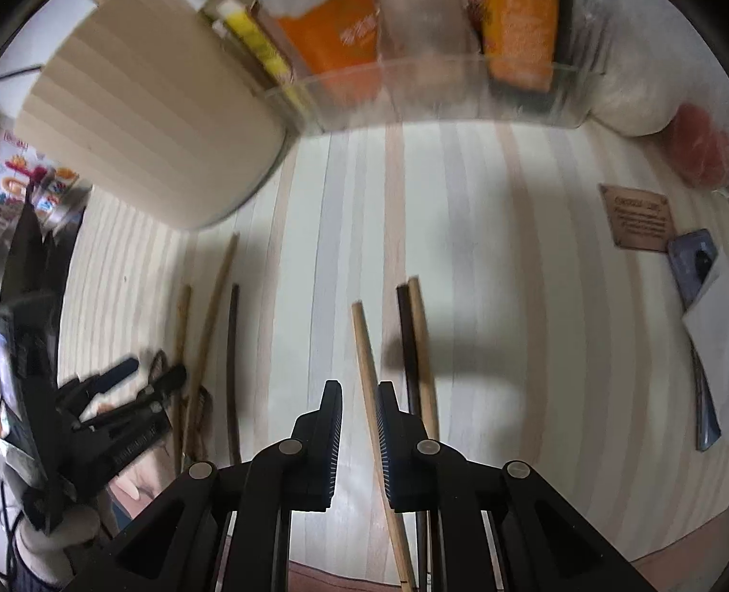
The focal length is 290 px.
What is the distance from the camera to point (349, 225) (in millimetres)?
197

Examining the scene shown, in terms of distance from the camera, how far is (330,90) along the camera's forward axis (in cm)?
18.0

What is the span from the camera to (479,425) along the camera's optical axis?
0.150 m

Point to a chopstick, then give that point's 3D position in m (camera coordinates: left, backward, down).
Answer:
(368, 373), at (-0.002, -0.175, 0.047)

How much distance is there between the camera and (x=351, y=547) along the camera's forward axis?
143mm

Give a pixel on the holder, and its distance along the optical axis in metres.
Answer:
(155,118), 0.119 metres

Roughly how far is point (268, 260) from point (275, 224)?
0.029 m

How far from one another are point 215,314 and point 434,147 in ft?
0.689

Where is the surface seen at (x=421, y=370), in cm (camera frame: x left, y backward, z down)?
(-3.4, -16.8, 4.3)

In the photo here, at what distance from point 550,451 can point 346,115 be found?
0.907 ft

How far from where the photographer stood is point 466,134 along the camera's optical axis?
193 mm

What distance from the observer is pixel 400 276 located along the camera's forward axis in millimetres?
182

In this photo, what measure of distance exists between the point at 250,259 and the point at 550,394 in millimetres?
225

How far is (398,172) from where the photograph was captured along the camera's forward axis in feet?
0.649

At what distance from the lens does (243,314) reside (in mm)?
202

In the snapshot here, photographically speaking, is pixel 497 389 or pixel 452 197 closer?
pixel 497 389

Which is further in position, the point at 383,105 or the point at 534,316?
the point at 383,105

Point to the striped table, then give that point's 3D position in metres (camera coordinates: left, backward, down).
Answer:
(504,277), at (-0.086, -0.166, -0.013)

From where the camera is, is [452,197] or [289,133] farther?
[289,133]

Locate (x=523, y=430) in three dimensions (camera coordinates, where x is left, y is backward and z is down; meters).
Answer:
(-0.095, -0.142, 0.077)
